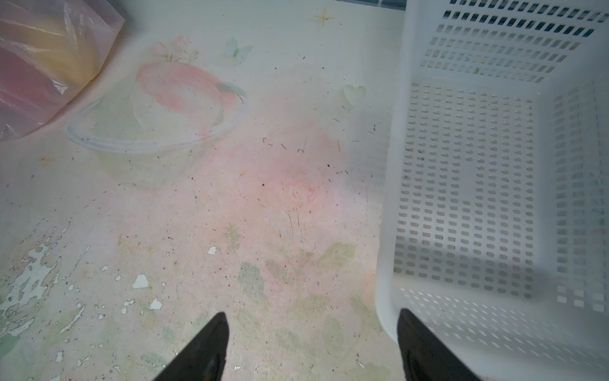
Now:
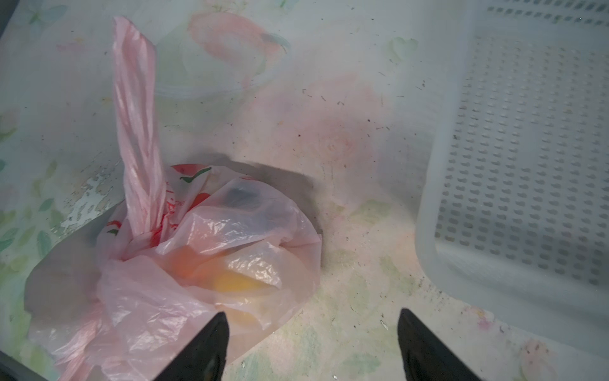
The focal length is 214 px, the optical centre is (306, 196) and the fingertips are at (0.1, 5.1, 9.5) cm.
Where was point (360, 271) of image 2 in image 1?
[333, 314]
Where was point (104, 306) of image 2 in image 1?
out of view
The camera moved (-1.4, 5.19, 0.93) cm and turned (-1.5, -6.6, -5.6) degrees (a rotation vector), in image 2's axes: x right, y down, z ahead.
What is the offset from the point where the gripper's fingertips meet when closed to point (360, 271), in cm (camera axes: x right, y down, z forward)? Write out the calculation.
Match in image 1: (333, 314)
Lens distortion: small, but non-square pixels can throw off triangulation
Depth: about 25.9 cm
Right of the camera: about 6.6 cm
Down from the camera: about 8.4 cm
From the fingertips = (right, down, depth) - fingertips = (6.6, 8.4, 25.9) - (0.1, 5.1, 9.5) = (6.5, 3.3, 16.4) cm
Is that point where the fingertips would close? no
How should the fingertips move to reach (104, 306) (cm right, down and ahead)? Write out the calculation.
Match in image 1: out of view, so can't triangulate
Depth: about 16.6 cm
Right of the camera: about -15.7 cm
Down from the camera: about 7.9 cm
From the fingertips = (right, down, depth) - fingertips = (-15.7, 7.9, 16.6) - (0.1, 5.1, 9.5) = (-15.8, 2.8, 7.1) cm
Is that point where the fingertips would close? no
